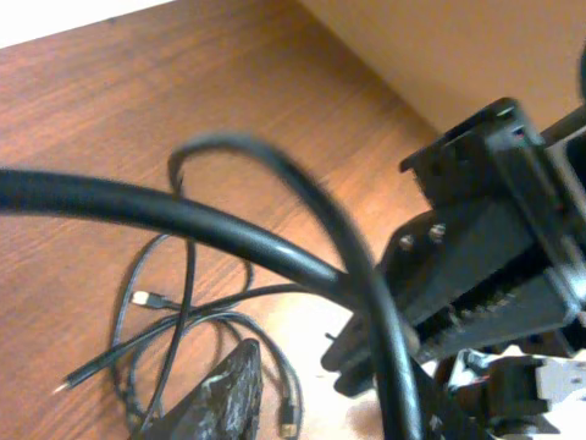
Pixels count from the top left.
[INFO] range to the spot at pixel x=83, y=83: 56.2 cm
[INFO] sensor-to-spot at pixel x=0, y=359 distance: 38.3 cm
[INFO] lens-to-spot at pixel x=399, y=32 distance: 82.8 cm
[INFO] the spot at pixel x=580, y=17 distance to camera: 63.8 cm
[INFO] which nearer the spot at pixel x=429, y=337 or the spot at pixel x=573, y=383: The spot at pixel x=429, y=337
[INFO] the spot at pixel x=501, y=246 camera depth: 12.2 cm
